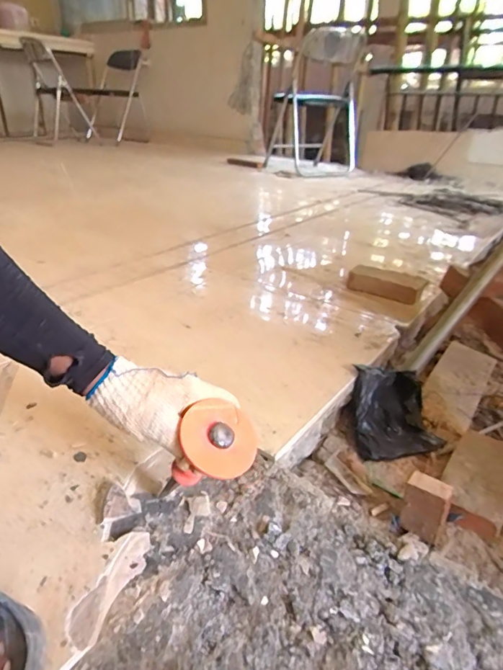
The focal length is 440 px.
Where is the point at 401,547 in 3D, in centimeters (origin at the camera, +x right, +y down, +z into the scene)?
(16.2, 23.1, 47.4)

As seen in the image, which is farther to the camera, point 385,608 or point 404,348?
point 404,348

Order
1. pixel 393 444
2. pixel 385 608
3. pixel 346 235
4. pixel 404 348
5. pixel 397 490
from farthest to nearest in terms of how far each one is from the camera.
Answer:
pixel 346 235, pixel 404 348, pixel 393 444, pixel 397 490, pixel 385 608

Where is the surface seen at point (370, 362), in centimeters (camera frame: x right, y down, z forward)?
(21.7, 4.9, 80.1)

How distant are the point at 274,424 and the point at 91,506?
26.4 centimetres

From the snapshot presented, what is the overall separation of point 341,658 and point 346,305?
0.73 m

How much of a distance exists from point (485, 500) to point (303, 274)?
745 millimetres

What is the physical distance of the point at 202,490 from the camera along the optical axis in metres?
0.54

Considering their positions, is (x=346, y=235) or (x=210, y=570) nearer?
(x=210, y=570)

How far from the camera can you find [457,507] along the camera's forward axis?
573 mm

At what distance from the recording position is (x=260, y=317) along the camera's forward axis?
962mm

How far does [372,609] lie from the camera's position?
41.8 cm

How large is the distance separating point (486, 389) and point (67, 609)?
80.7 cm

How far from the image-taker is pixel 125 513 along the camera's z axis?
0.49m

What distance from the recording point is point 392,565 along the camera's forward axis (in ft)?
1.50

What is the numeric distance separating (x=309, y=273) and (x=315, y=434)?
629 millimetres

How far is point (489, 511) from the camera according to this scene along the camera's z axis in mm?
560

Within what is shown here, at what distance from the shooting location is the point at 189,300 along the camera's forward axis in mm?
1044

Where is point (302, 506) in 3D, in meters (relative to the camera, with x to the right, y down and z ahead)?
(0.061, 0.205, 0.522)

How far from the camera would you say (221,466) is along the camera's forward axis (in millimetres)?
391

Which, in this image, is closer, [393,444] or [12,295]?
[12,295]

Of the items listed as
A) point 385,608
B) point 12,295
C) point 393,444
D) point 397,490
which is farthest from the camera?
point 393,444

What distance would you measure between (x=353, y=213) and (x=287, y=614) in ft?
5.66
